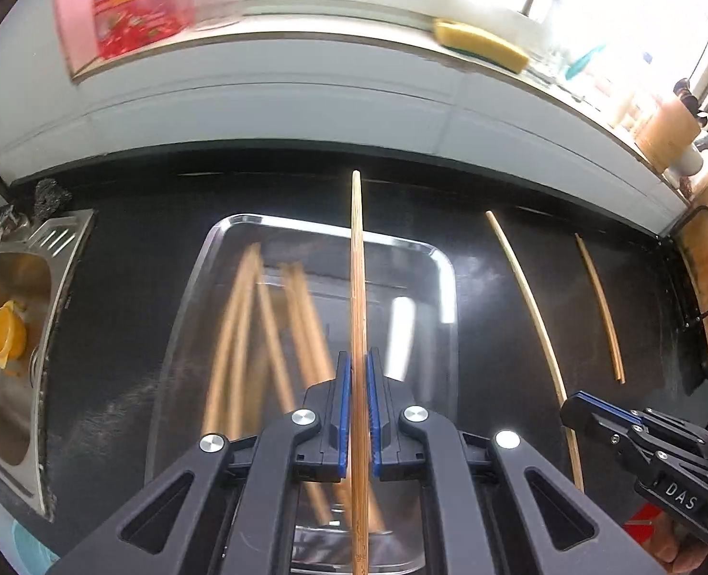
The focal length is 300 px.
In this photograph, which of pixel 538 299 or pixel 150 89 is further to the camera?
pixel 538 299

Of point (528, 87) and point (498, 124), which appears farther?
point (498, 124)

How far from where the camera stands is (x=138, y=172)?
0.346 metres

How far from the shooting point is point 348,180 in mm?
410

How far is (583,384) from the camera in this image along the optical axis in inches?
12.56

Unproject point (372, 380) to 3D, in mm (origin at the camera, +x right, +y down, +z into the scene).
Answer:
(7, 33, 102)

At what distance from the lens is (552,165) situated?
38.8 centimetres

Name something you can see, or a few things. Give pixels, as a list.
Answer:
- red packet (132,13)
- brown wooden chopstick (357,262)
- clear tray (445,281)
- yellow sponge (480,44)
- steel sink (66,243)
- paler chopstick (530,305)

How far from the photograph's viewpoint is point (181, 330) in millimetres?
253

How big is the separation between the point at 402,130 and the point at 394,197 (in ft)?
0.324

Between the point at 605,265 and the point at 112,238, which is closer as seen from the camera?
the point at 112,238

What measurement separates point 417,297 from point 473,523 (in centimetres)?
30.3

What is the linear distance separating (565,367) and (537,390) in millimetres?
71

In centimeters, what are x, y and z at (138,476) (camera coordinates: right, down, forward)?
(-21.9, 19.1, 19.0)

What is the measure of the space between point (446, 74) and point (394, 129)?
107mm

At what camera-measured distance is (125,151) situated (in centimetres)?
31.7

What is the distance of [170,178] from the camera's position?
366mm

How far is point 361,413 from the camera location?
0.108 metres
